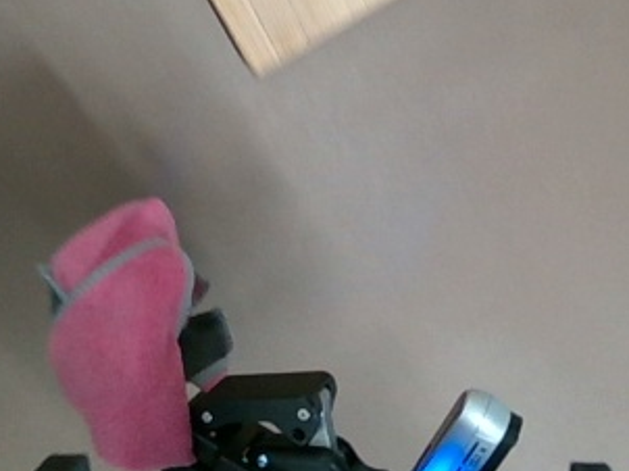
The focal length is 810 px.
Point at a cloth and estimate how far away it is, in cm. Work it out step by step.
Pixel: (121, 355)
Edge pixels: (82, 232), (191, 450)
Span in the image = √((191 - 82)² + (450 - 232)²) = 244 px
Real span ≈ 11.7 cm
Distance = focal length · real span / span in the image = 810 · 11.7 / 244 = 38.8 cm
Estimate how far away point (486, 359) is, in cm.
74.8
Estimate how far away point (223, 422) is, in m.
0.390
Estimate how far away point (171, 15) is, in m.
0.492
